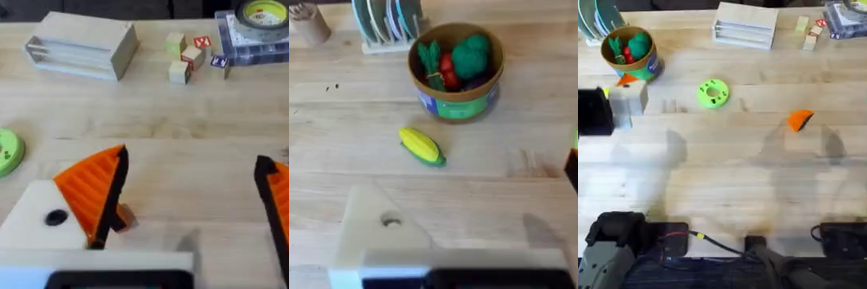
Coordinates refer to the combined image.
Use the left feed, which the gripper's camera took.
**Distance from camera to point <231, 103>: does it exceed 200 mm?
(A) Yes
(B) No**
(A)

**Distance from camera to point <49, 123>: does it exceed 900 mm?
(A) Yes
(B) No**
(B)

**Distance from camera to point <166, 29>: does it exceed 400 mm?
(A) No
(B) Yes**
(B)

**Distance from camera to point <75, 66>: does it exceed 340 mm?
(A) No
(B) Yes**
(B)

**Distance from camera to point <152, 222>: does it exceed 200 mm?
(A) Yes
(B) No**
(A)

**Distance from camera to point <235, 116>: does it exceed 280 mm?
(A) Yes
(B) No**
(A)

